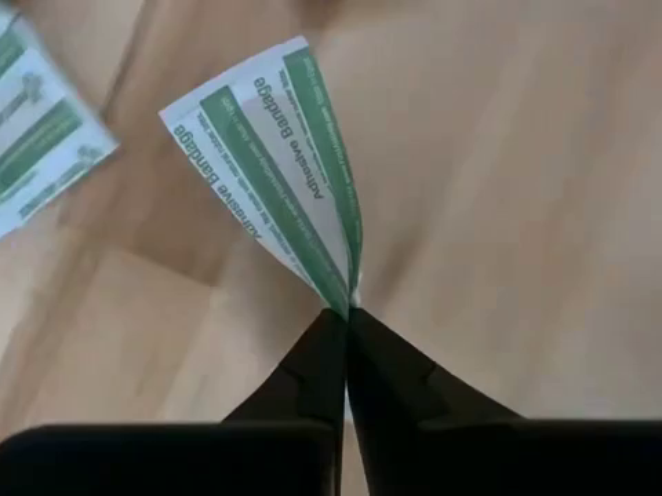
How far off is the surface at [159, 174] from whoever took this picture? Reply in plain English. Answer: As far as I can tell, the surface at [159, 174] is 11.2 centimeters from the camera.
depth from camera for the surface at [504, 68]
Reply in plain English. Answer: The camera is separated from the surface at [504, 68] by 11.7 centimeters.
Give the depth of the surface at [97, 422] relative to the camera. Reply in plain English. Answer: In this image, the depth of the surface at [97, 422] is roughly 12.1 centimeters.
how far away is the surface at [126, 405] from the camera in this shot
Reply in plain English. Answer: As far as I can tell, the surface at [126, 405] is 11.8 centimeters from the camera.
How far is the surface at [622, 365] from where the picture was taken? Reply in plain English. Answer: As far as I can tell, the surface at [622, 365] is 13.0 centimeters from the camera.
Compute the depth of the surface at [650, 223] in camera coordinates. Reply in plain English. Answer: The surface at [650, 223] lies at roughly 12.6 centimeters from the camera.
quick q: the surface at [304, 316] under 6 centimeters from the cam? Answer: no
